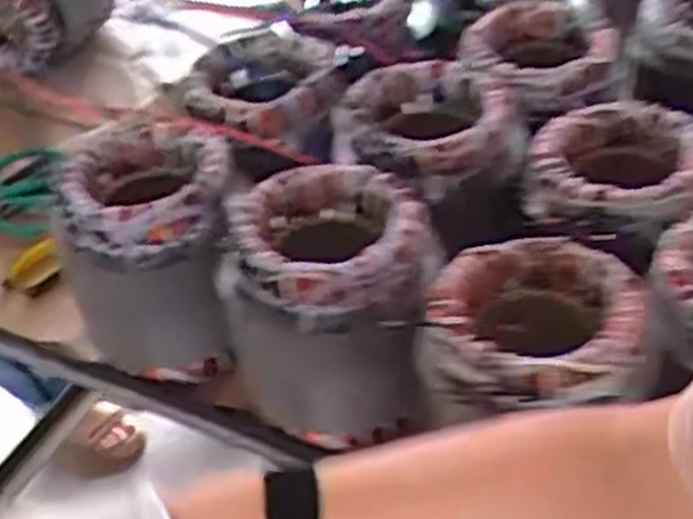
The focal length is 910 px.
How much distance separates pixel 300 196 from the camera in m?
0.690

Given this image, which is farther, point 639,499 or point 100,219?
point 100,219

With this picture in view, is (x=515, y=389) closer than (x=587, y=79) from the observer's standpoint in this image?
Yes

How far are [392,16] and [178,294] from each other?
47.4cm

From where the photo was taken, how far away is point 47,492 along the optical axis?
182.1 cm

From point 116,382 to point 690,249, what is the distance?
0.474m

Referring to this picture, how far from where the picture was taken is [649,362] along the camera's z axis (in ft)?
1.805

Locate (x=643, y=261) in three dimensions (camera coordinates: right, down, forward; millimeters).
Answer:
(229, 1, 699)

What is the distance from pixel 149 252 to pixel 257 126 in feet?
0.484

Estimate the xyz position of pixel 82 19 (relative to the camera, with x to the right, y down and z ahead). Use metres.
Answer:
(-0.327, -0.298, 1.128)

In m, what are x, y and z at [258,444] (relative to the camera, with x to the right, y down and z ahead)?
(-0.071, 0.149, 0.730)

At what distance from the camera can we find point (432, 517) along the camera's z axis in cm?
35.8

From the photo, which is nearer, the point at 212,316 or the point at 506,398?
the point at 506,398

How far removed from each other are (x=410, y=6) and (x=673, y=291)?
0.546 meters

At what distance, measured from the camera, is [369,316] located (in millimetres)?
632

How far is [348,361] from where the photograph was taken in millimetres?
631

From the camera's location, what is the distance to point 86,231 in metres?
0.675

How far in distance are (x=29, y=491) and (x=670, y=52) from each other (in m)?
1.472

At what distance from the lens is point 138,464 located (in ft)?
6.422

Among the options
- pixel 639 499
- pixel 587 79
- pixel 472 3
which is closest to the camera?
pixel 639 499

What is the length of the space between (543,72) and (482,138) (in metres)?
0.166

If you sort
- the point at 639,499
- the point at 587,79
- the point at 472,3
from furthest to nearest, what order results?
the point at 472,3
the point at 587,79
the point at 639,499

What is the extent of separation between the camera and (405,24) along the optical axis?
1.044 meters
